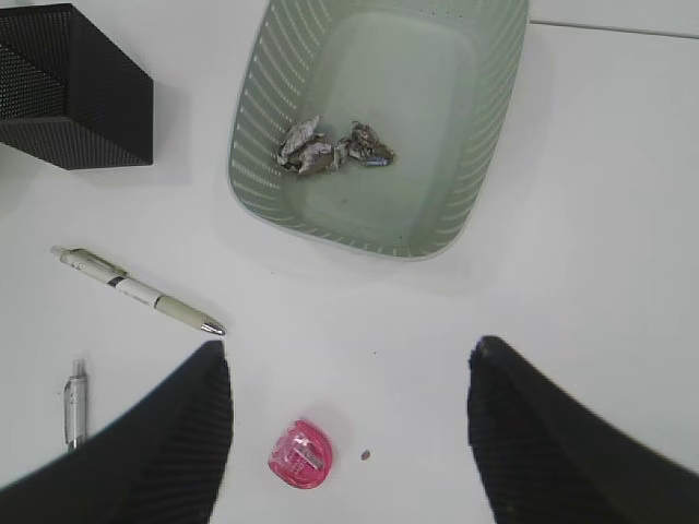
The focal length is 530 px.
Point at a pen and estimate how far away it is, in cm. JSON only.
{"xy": [79, 259], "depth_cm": 40.6}
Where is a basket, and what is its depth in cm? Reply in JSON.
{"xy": [423, 71], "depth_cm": 41.0}
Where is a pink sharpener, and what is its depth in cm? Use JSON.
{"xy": [301, 455], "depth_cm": 36.7}
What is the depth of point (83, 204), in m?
0.422
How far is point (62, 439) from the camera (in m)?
0.399
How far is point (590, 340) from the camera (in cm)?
37.6
